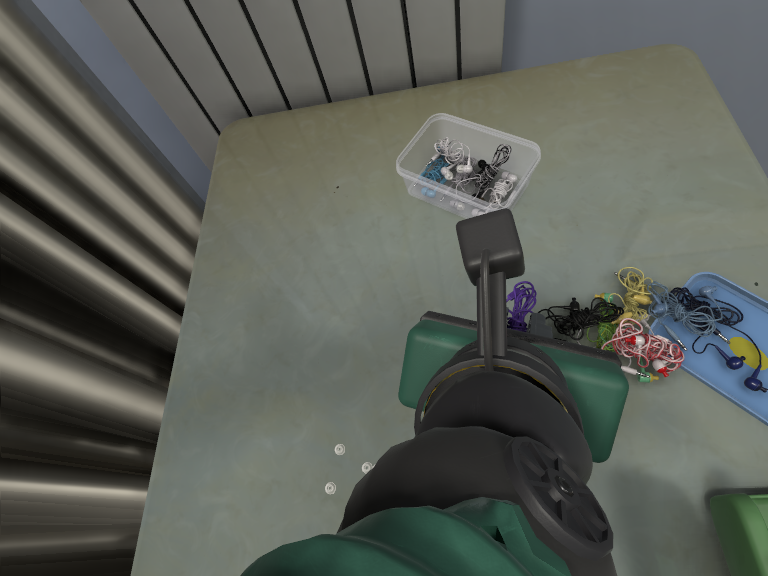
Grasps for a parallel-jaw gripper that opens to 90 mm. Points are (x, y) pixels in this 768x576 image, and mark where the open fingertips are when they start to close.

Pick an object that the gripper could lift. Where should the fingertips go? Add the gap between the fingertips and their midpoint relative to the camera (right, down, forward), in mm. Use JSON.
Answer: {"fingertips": [[707, 365], [724, 342]], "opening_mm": 35, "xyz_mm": [360, 72, 475]}

